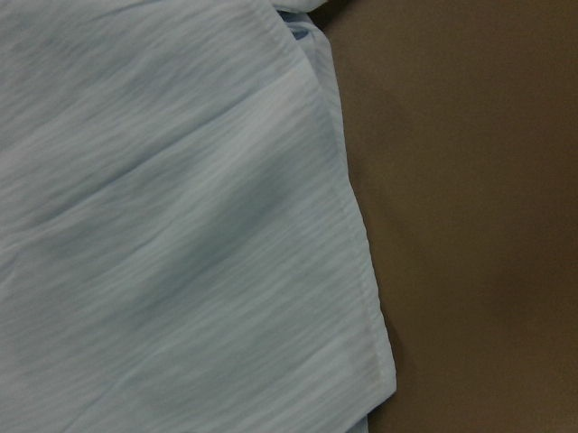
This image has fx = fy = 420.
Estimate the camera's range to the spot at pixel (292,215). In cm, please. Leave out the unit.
18.4
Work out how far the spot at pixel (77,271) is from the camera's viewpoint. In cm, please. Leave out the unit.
18.8
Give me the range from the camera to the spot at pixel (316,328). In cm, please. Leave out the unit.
18.0
